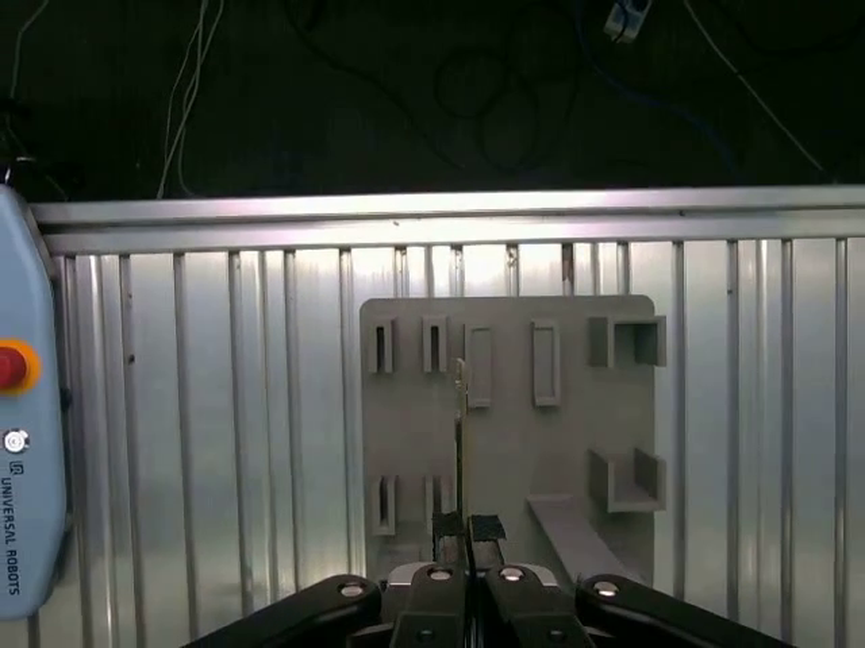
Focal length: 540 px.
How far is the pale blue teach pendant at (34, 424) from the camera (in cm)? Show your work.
Real size ≈ 26.8 cm
Opposite edges: (34, 219), (34, 613)
Size in the image = 613 − 219 = 394 px
Depth = focal length × real size / size in the image = 540 × 26.8 / 394 = 36.7 cm
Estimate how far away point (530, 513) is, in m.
0.381
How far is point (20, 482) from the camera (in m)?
0.353
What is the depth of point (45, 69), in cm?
119.1
